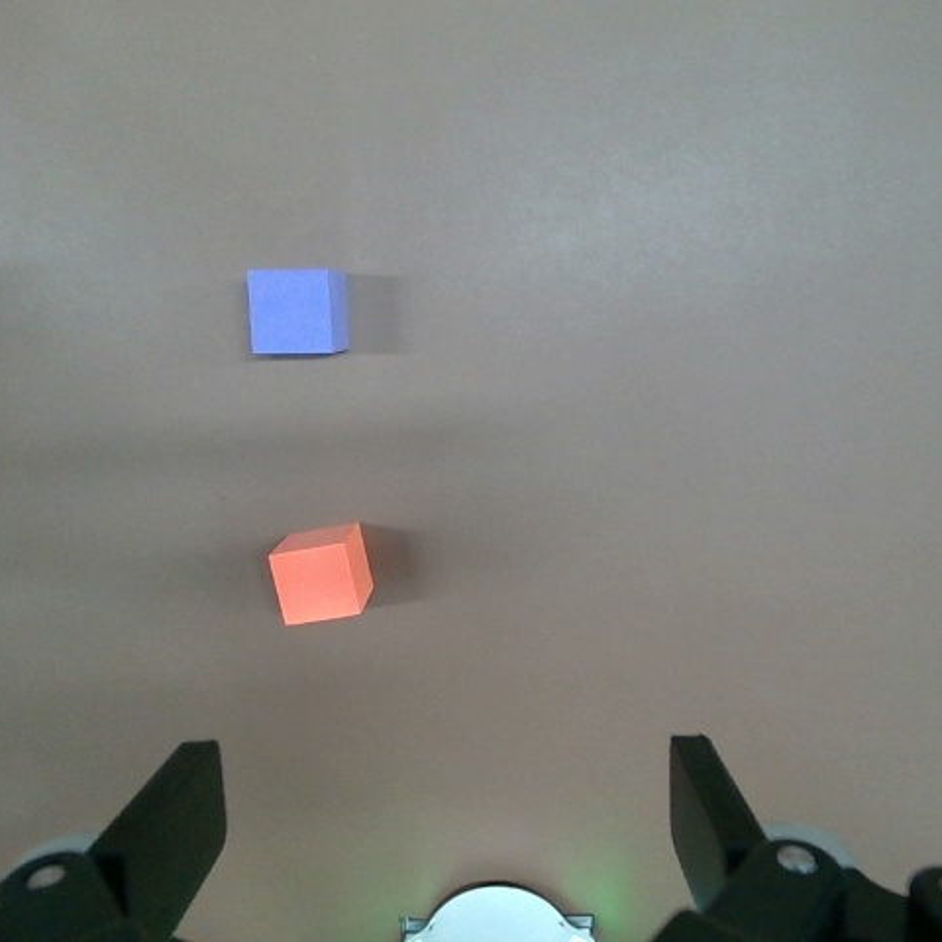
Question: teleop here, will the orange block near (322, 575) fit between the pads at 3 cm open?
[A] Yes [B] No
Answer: B

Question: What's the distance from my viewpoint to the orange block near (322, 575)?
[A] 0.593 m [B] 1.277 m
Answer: A

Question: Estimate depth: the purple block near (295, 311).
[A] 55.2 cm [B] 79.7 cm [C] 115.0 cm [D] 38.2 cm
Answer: A

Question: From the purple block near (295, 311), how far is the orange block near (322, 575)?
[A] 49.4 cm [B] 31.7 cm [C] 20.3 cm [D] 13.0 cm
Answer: C

